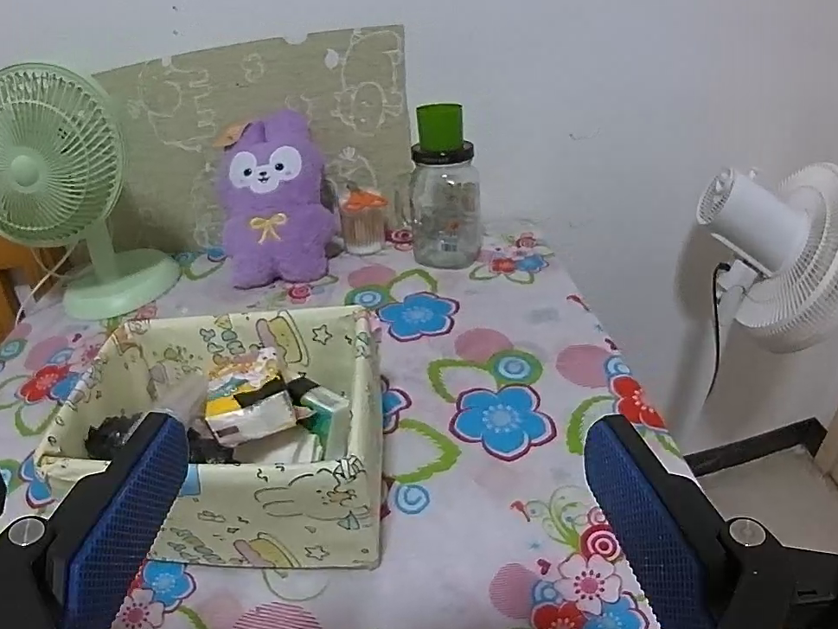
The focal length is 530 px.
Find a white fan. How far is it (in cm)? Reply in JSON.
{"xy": [804, 240], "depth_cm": 55.1}
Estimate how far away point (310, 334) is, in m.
0.374
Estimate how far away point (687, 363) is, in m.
0.889
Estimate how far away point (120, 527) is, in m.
0.076
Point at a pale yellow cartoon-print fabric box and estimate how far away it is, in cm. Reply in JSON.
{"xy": [314, 514], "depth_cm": 25.3}
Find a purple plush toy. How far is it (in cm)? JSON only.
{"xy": [281, 229], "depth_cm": 60.4}
